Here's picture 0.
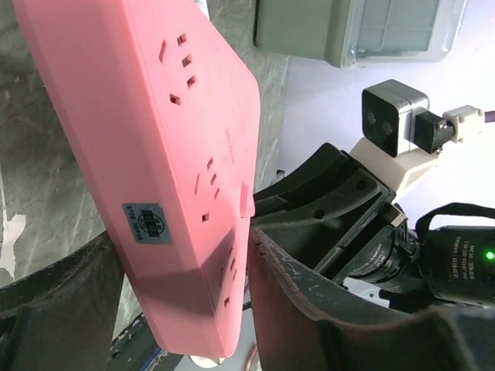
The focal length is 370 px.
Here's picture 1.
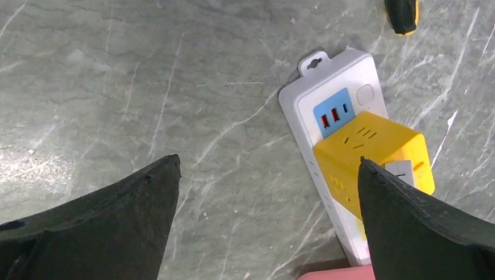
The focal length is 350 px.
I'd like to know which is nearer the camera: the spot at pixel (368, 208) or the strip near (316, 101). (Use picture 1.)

The spot at pixel (368, 208), by the look of it.

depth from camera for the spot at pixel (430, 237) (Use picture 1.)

Approximately 7.2cm.

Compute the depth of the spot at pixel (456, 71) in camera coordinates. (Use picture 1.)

That's 35.2cm.

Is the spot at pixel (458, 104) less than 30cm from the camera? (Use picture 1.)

No.

